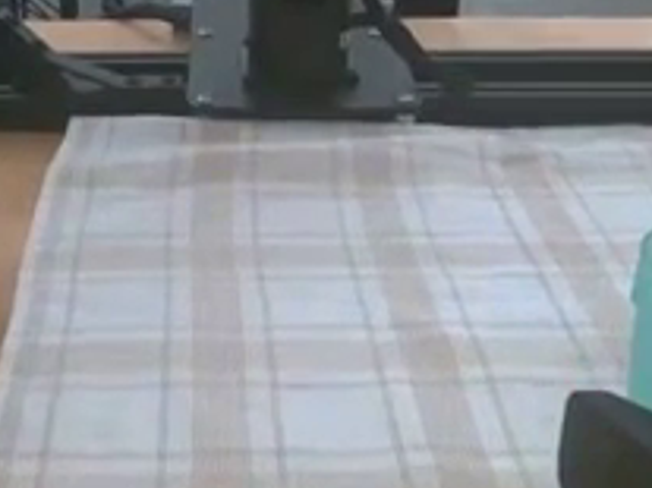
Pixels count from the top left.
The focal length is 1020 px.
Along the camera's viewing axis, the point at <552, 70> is 630 mm out.
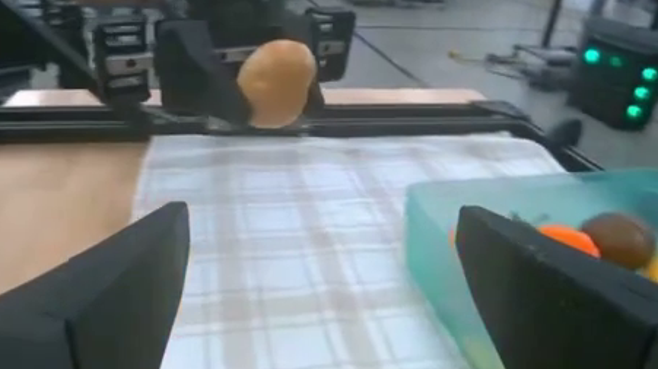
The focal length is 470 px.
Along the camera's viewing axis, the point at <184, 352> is 301 mm out.
